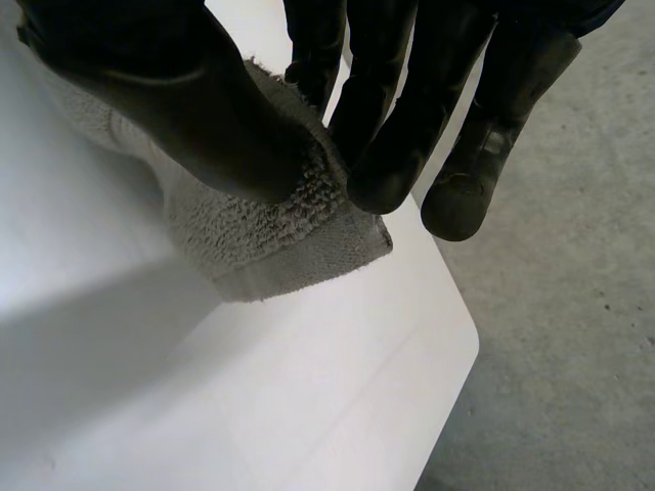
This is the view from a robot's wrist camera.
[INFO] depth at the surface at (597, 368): 66 cm
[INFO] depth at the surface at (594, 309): 64 cm
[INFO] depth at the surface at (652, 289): 59 cm
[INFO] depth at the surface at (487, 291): 73 cm
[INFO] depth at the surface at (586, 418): 69 cm
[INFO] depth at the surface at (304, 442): 36 cm
